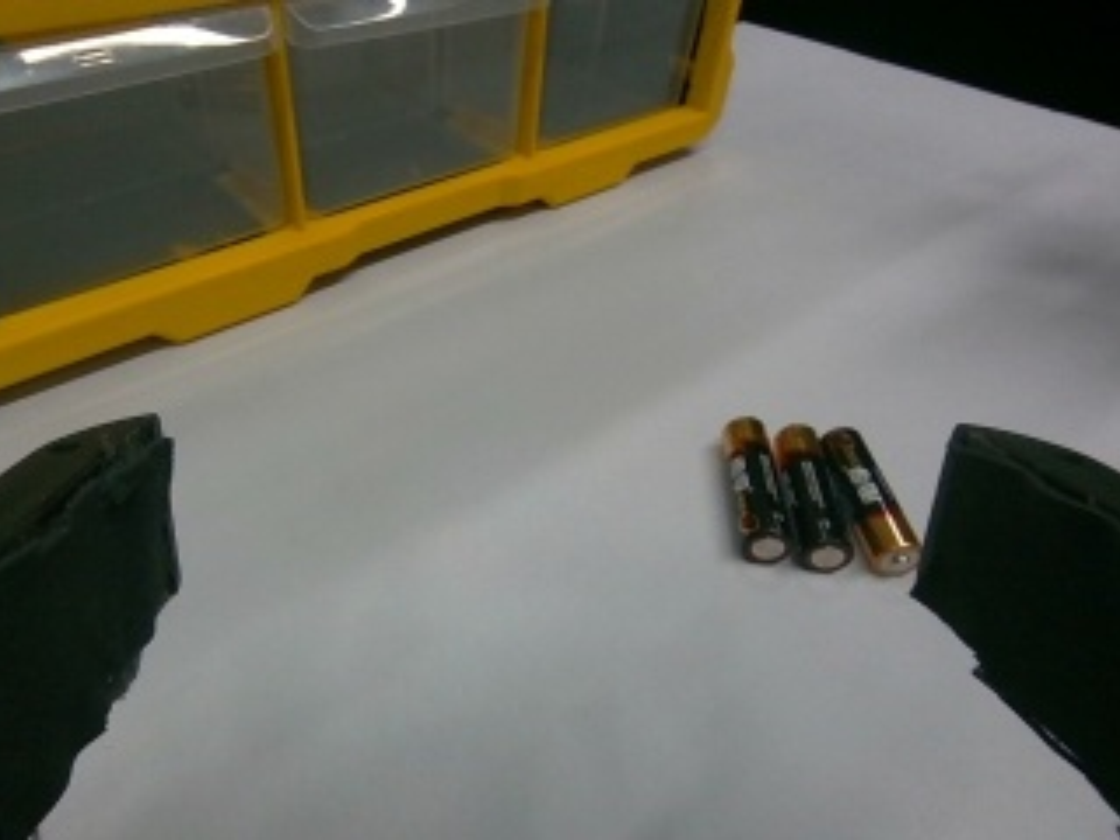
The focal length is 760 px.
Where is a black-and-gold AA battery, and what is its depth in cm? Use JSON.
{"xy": [887, 533], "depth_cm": 21.0}
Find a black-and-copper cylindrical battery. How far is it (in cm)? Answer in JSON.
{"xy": [824, 537], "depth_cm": 20.9}
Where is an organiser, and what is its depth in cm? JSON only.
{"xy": [85, 176], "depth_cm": 24.2}
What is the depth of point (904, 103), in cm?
50.9
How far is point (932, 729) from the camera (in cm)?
18.2
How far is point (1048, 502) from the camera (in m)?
0.07
